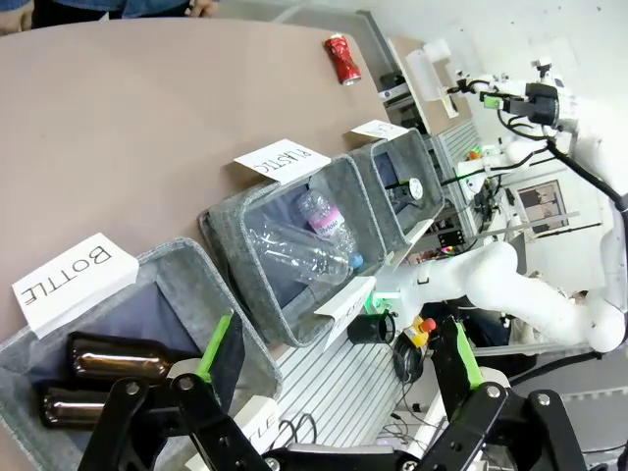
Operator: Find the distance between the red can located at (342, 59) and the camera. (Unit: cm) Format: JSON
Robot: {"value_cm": 80.0}
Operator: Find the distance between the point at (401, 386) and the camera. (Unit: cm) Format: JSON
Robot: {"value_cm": 105.7}
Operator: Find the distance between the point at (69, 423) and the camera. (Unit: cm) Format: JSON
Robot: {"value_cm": 27.5}
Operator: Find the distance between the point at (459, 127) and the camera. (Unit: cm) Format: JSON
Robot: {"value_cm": 212.8}
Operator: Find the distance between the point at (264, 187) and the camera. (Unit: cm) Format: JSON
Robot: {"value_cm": 46.3}
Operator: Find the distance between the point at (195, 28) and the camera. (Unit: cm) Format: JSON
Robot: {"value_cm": 53.1}
